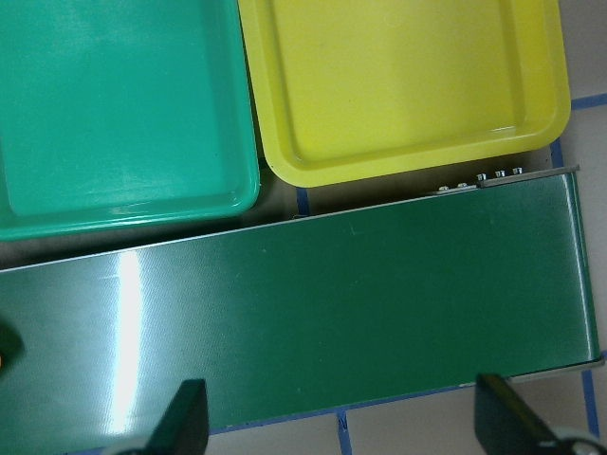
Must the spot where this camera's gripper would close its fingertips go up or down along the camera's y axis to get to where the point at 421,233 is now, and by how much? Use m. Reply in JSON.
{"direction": "up", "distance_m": 0.053}

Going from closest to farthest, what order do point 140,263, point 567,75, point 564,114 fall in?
point 140,263
point 564,114
point 567,75

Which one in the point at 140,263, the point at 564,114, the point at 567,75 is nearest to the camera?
the point at 140,263

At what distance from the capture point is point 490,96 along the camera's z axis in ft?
1.296

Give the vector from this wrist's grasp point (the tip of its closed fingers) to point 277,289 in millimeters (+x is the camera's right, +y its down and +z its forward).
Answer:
(-35, -9, 182)

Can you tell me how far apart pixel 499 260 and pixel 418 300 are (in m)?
0.070

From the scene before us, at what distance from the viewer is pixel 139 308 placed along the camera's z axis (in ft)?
1.120

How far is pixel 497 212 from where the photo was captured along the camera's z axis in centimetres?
33.9

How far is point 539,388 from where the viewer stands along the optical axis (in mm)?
416

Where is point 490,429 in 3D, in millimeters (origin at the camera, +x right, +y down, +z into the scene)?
(56, 63, 134)

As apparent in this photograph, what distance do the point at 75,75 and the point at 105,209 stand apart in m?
0.123

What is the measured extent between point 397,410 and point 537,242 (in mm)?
202

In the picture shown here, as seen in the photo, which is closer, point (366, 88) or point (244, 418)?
point (244, 418)

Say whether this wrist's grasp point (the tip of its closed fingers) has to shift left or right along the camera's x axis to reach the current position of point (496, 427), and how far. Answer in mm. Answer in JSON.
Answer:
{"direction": "right", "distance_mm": 45}

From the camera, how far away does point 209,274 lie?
340 mm

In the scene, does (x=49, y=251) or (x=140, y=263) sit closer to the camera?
(x=140, y=263)

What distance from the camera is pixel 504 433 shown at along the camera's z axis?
0.409 feet

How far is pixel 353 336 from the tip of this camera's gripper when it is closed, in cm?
18.7

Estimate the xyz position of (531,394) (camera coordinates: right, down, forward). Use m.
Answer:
(0.212, 0.162, 0.416)

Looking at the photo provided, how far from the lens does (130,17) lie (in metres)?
0.388

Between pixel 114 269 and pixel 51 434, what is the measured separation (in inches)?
5.58

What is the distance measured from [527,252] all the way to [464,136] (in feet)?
0.393

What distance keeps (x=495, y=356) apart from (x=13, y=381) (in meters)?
0.379

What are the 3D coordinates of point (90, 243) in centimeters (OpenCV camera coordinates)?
(-20.2, 1.7, 40.4)

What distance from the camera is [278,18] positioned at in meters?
0.388

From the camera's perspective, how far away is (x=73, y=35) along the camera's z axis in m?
0.389

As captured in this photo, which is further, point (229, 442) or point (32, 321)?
point (229, 442)
